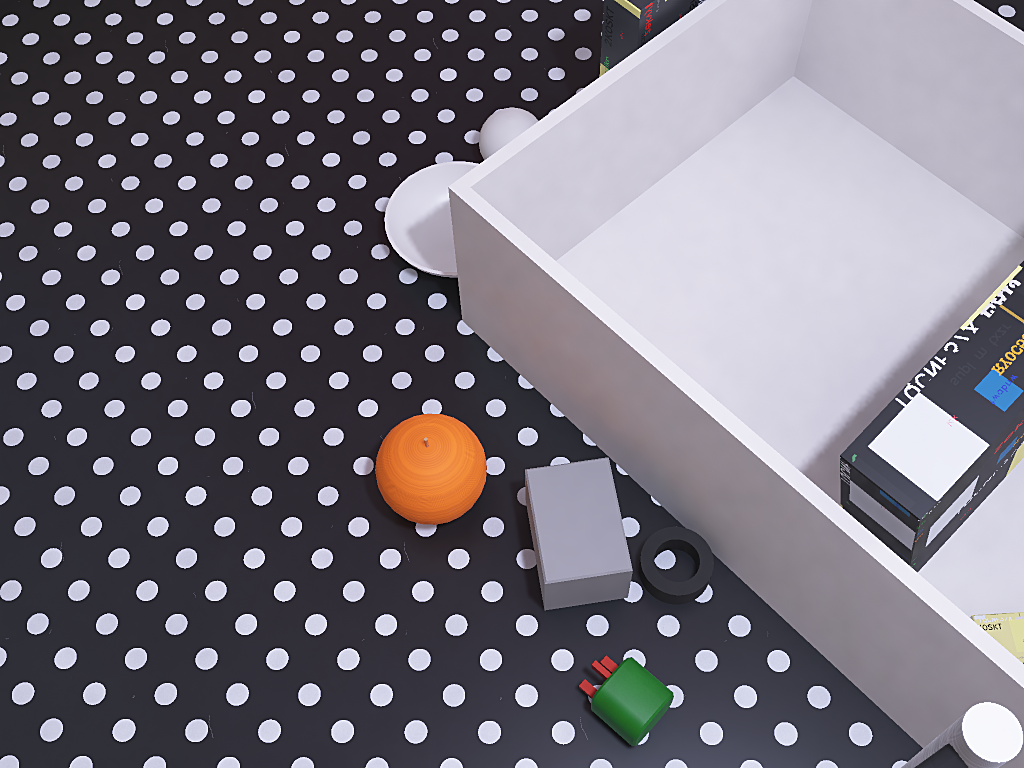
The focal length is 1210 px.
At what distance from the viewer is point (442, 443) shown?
2.758ft

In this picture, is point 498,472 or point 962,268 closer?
point 498,472

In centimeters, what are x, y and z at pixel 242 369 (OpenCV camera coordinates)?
(-21.3, -1.1, 95.8)

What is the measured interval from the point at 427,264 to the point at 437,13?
29.6 centimetres

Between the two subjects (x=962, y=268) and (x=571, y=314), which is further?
(x=962, y=268)

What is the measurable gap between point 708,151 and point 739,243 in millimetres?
100

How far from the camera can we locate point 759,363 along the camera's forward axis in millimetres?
947

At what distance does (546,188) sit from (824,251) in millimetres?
252

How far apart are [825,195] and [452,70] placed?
35.4cm

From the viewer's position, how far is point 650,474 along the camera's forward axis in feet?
2.86

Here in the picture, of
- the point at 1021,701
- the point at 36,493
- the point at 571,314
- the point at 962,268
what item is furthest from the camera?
the point at 962,268

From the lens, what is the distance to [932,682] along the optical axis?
0.73 m

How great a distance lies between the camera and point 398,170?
1.05m

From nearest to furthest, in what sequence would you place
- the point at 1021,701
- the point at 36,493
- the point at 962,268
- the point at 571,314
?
the point at 1021,701 → the point at 571,314 → the point at 36,493 → the point at 962,268

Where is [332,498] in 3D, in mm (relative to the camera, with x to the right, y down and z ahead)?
(-133, 85, 901)

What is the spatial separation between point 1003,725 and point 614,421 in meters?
0.42

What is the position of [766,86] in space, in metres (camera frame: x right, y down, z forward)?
(0.224, -0.262, 1.067)

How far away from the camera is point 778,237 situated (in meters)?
1.01

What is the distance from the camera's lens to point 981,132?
0.96m

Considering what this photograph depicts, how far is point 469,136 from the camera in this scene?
1.07m

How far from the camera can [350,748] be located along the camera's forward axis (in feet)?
2.66

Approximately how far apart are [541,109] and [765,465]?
483mm
